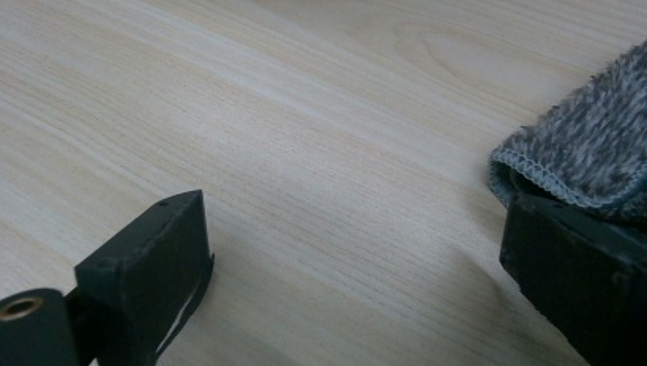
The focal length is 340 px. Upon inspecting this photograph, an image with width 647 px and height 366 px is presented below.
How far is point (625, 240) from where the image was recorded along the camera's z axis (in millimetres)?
64

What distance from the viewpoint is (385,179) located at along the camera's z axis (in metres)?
0.119

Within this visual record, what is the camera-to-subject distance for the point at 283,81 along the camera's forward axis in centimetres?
13.9

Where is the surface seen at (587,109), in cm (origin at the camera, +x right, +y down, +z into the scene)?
(8.4, -2.3, 10.8)

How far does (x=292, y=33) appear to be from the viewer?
153 millimetres

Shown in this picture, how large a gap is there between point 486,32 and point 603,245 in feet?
0.436

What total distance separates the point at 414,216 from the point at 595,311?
5.5cm

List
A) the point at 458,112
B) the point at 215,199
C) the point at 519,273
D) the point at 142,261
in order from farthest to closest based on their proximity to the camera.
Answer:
the point at 458,112 > the point at 215,199 > the point at 519,273 > the point at 142,261

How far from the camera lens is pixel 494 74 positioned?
148mm

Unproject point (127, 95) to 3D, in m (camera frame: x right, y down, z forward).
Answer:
(-0.075, -0.033, 0.130)

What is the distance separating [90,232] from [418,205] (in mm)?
103

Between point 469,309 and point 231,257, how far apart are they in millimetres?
71

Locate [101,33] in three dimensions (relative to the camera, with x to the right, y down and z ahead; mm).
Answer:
(-95, -64, 146)

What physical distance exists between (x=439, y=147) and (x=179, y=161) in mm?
93

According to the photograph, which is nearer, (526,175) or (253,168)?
(526,175)

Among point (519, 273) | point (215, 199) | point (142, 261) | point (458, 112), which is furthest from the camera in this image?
point (458, 112)

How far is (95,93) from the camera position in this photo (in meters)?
0.129

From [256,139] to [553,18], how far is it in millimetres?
162

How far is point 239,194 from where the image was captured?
112mm

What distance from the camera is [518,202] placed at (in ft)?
0.268

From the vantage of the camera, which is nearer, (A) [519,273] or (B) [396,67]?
(A) [519,273]

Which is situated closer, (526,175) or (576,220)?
(576,220)

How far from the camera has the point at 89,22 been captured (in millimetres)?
149
